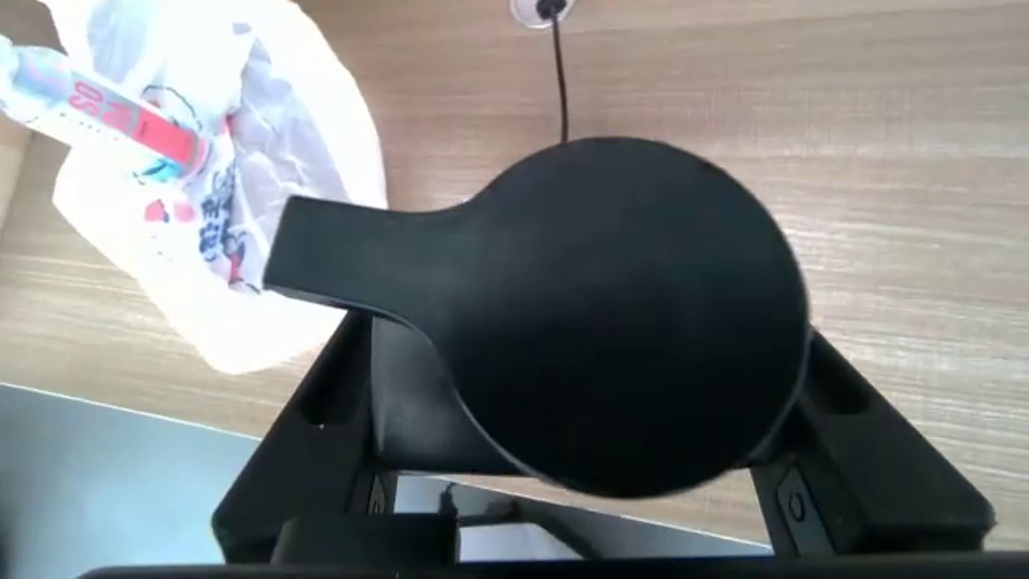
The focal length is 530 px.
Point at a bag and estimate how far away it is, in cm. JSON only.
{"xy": [230, 63], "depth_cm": 51.1}
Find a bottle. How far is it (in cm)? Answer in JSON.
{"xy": [58, 98], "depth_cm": 37.1}
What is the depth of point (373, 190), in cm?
41.8
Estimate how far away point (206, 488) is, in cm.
127.8
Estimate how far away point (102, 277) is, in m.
0.54
